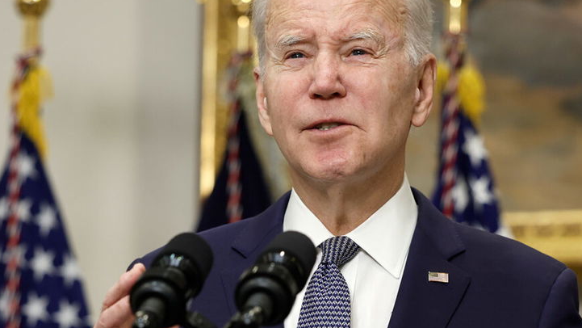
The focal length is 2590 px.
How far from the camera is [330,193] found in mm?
5398

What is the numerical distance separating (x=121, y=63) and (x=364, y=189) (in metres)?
7.66

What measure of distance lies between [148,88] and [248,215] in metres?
1.49

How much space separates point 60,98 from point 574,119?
9.17 ft

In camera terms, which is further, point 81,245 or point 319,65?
point 81,245

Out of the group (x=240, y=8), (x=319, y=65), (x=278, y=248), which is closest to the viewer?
(x=278, y=248)

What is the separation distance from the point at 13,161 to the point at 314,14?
6.78 meters

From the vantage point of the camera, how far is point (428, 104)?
19.2 feet

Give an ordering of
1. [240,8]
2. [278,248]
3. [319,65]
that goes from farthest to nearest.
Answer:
1. [240,8]
2. [319,65]
3. [278,248]

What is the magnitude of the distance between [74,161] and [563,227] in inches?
111

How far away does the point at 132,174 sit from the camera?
12.9 m

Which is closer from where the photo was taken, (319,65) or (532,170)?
(319,65)

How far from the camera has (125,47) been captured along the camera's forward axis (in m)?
13.0

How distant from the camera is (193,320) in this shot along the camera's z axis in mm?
3720

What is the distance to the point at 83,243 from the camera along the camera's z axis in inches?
508

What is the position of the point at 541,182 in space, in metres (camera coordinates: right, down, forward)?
(1.12, 0.09, 11.62)

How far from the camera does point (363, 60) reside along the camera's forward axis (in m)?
5.37

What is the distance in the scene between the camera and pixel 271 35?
546 centimetres

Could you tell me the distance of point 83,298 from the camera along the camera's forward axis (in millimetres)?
11806

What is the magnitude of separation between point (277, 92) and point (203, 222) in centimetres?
615

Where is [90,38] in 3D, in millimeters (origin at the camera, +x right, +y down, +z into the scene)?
(-1014, -633, 13100)

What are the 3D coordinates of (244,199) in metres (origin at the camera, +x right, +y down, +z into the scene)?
(-0.21, 0.16, 11.71)

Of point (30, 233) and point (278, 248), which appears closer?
point (278, 248)
